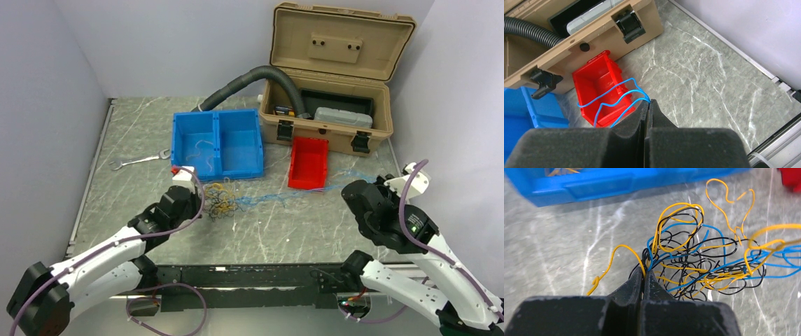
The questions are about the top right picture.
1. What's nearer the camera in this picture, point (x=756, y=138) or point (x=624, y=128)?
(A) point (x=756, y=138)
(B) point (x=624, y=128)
B
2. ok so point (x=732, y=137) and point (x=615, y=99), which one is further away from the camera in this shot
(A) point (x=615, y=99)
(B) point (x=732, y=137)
A
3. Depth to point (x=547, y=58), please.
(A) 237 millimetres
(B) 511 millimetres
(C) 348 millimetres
C
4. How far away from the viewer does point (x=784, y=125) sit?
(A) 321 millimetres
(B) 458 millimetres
A
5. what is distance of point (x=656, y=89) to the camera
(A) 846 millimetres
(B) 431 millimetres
B
